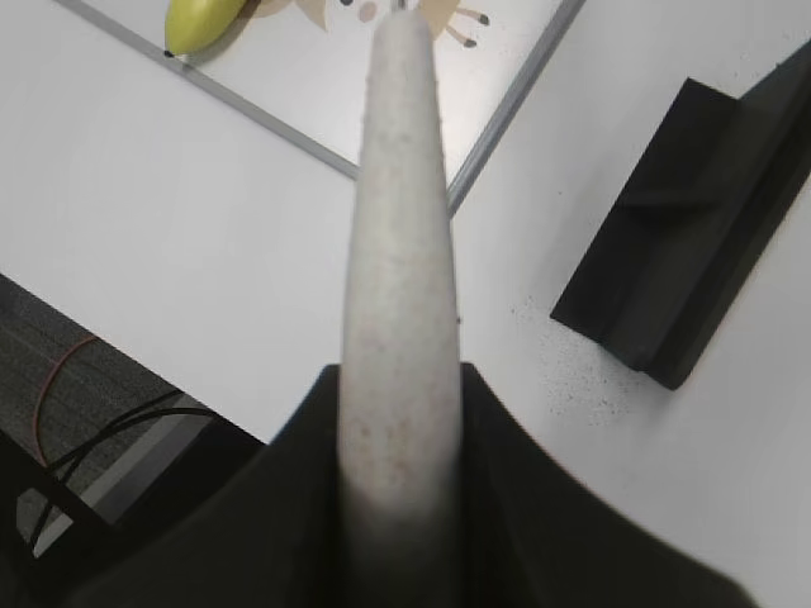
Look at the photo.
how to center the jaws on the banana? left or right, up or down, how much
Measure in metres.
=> 0.120 m left and 0.059 m up should do it.
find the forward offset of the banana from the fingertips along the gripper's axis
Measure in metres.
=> Roughly 0.317 m ahead of the tips.
